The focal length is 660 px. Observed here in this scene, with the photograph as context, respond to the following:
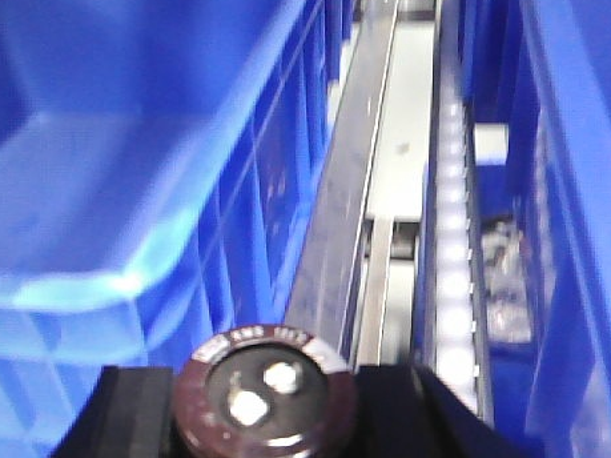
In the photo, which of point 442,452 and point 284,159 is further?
point 284,159

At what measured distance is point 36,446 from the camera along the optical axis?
0.864ft

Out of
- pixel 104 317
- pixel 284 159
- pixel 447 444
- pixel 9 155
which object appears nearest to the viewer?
pixel 447 444

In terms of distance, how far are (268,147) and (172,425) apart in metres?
0.266

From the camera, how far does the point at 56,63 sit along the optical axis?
629 millimetres

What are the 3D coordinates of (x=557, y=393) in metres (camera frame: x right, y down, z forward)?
(0.099, 0.065, 0.268)

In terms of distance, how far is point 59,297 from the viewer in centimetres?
19.8

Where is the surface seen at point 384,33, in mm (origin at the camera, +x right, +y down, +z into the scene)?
(93, -233, 793)

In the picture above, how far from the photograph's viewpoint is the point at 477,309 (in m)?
0.444

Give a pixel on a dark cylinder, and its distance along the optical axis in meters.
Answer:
(264, 402), 0.095 meters

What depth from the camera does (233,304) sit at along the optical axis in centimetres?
30.7

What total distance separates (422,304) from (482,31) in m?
0.238

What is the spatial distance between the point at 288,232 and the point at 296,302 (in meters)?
0.050

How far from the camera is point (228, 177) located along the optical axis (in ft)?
0.905

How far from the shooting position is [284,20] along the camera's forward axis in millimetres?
377

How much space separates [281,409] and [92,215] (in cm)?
45.8

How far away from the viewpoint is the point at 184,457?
9.2 cm

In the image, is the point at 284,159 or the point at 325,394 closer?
the point at 325,394
